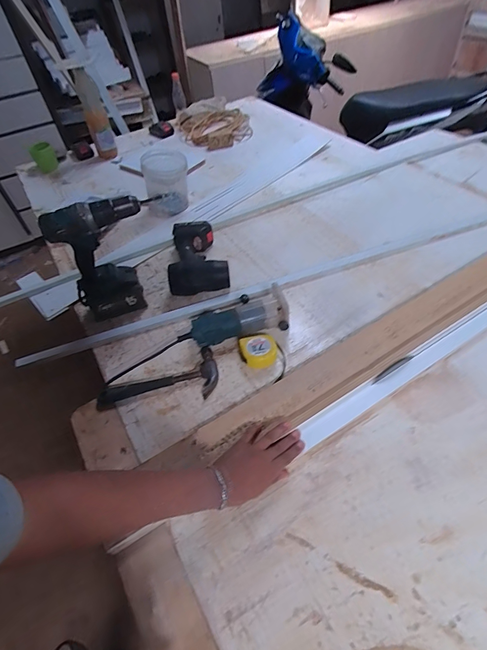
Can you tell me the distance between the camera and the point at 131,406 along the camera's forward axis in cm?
74.4

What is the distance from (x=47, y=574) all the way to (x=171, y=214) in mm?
1435

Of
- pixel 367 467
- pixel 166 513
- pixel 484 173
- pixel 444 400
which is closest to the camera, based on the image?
pixel 166 513

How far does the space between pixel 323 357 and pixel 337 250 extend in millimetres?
398

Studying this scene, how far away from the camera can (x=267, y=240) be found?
1.112 meters

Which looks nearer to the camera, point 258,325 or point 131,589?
point 131,589

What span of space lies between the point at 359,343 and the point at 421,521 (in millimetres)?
343

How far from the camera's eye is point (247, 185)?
1.393 m

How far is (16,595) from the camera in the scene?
1303 mm

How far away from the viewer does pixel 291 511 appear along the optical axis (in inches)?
22.97

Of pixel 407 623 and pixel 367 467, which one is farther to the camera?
pixel 367 467

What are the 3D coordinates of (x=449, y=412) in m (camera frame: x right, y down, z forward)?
(0.386, 0.164, 0.668)

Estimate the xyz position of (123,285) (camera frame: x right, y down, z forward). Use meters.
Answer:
(-0.292, -0.097, 0.865)

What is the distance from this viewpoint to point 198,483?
49.8cm

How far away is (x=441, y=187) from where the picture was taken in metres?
1.198

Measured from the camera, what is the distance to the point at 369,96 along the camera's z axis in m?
2.363

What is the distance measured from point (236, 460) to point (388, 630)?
298 millimetres

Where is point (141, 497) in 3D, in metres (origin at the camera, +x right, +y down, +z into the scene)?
(-0.123, 0.209, 0.432)

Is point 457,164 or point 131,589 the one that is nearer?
point 131,589

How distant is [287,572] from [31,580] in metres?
1.320

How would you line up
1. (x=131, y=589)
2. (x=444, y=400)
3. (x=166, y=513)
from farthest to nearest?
(x=444, y=400) → (x=131, y=589) → (x=166, y=513)

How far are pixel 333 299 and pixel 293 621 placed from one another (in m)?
0.645

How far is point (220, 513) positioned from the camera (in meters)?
0.591
